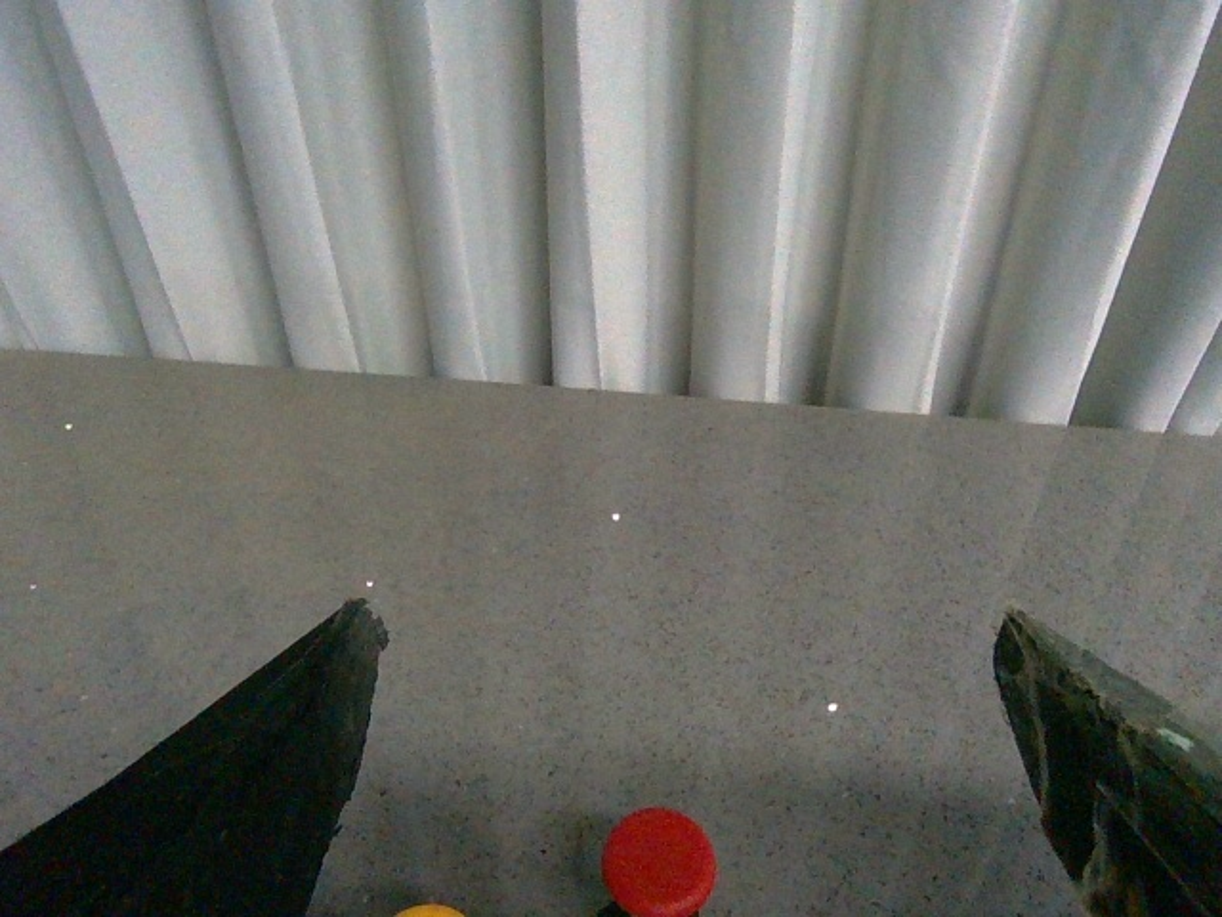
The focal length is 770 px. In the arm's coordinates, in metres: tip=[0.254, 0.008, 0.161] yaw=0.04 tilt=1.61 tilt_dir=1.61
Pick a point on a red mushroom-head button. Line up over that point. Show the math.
Red mushroom-head button: at (659, 862)
Where the gripper would land: below the image
Gap right in the image ≈ 0.011 m
Gap up in the image ≈ 0.077 m
Image right, in the arm's axes = (cos(yaw), sin(yaw)) = (cos(0.04), sin(0.04)) = (0.999, 0.040)
Image up, in the arm's axes = (-sin(yaw), cos(yaw)) = (-0.040, 0.999)
Move = gap right × image right + gap up × image up = 0.011 × (0.999, 0.040) + 0.077 × (-0.040, 0.999) = (0.008, 0.077) m
New position = tip + move = (0.254, 0.008) + (0.008, 0.077) = (0.262, 0.085) m
Length of the move = √(0.008² + 0.077²) = 0.077 m
Already lined up (within 0.02 m)? 0.077 ≥ 0.02, so no
